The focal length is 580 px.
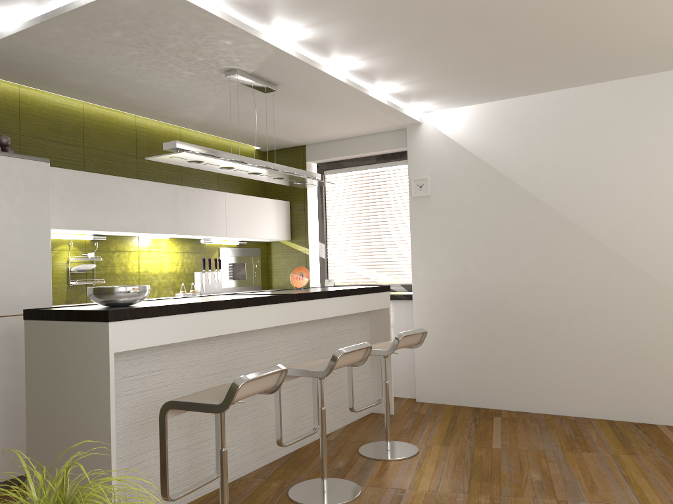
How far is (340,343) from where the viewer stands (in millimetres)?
4793

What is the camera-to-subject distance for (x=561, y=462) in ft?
12.3

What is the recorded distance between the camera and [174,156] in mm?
3442

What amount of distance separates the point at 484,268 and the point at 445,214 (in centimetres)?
61

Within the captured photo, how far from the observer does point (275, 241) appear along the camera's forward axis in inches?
258

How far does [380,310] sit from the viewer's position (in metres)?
5.18

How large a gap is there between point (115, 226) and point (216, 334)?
173 cm

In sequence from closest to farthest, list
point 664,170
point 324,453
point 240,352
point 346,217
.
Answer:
point 324,453 → point 240,352 → point 664,170 → point 346,217

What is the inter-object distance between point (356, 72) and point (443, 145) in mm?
1451

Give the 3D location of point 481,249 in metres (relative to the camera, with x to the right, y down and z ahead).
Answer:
(1.31, -0.02, 5.27)

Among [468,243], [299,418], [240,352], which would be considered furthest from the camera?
[468,243]

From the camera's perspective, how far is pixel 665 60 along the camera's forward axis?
4283 millimetres

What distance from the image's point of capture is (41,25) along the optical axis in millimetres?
3168

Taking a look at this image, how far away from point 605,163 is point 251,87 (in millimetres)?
2899

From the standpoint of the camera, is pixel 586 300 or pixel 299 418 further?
pixel 586 300

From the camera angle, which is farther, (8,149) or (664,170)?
(664,170)

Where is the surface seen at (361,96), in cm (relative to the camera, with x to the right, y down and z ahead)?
(20, -124, 465)

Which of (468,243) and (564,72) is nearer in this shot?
(564,72)

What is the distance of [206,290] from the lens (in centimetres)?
554

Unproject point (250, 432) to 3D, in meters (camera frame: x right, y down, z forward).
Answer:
(-0.56, 1.16, 3.76)

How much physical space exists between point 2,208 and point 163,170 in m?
1.88

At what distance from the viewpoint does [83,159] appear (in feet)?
15.2

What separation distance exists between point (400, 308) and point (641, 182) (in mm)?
2404
